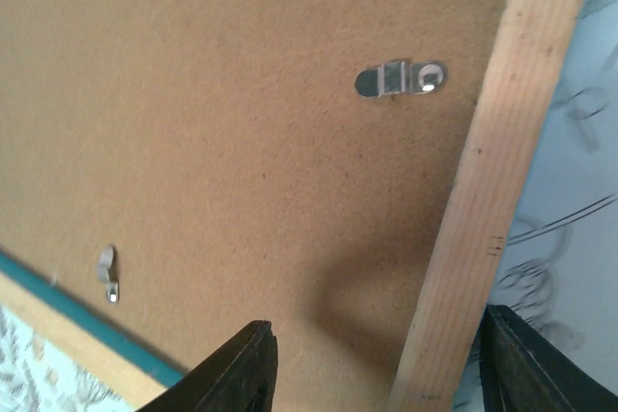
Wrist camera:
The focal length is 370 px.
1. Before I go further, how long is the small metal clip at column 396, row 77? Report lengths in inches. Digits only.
1.0
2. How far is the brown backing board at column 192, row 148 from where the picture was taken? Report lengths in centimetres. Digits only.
13.4
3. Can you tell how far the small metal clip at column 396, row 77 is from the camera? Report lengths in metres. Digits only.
0.102
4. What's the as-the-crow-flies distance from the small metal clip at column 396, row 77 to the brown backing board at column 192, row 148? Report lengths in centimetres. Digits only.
7.9
